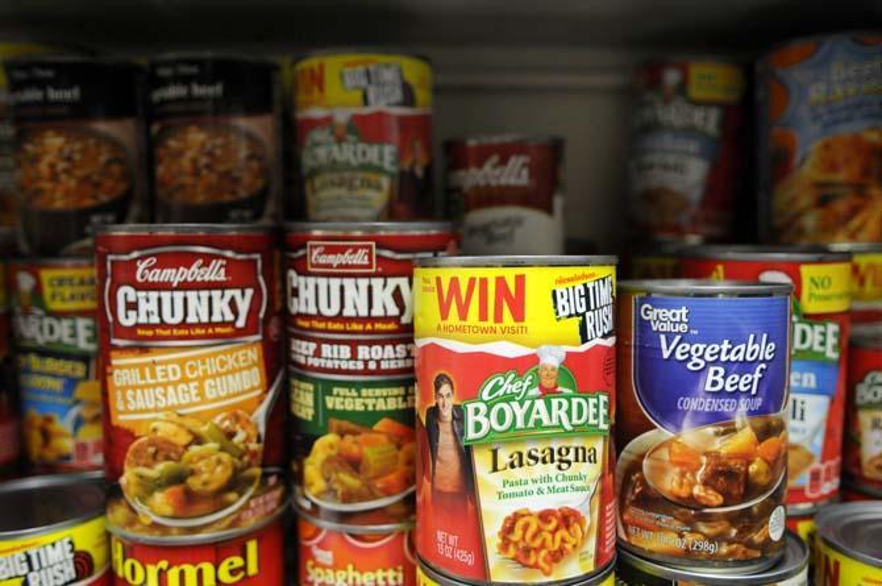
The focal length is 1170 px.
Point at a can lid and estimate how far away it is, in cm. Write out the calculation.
Location: (516, 260)
Edge pixels: (416, 262), (616, 260)
Apparent span = sqrt((616 - 416)^2 + (262 - 260)^2) = 200 px
True span ≈ 7.3 cm
Depth = focal length * true span / apparent span = 1170 * 7.3 / 200 = 42.7 cm
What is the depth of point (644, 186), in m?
0.633
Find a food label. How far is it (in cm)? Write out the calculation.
Location: (515, 422)
Edge pixels: (515, 269), (515, 580)
Apparent span = 580 - 269 = 311 px
True span ≈ 11.5 cm
Depth = focal length * true span / apparent span = 1170 * 11.5 / 311 = 43.3 cm
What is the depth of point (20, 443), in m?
0.577
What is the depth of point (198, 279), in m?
0.474
